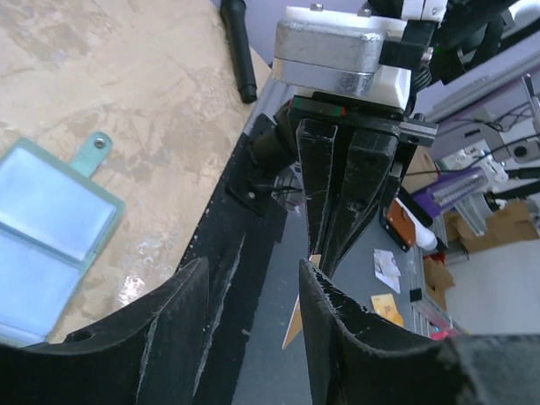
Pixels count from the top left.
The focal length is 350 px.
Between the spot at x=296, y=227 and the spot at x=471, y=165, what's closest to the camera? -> I'd say the spot at x=296, y=227.
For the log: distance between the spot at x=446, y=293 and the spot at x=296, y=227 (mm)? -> Best guess: 2673 millimetres.
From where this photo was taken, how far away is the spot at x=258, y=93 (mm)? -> Roughly 637 millimetres from the viewpoint.
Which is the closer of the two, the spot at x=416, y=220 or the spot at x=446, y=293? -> The spot at x=416, y=220 is nearer the lens.
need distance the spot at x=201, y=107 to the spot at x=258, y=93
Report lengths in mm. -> About 166 millimetres.
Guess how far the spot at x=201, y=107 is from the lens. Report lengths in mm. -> About 504 millimetres from the camera.
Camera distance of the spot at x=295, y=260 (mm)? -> 511 millimetres, roughly.
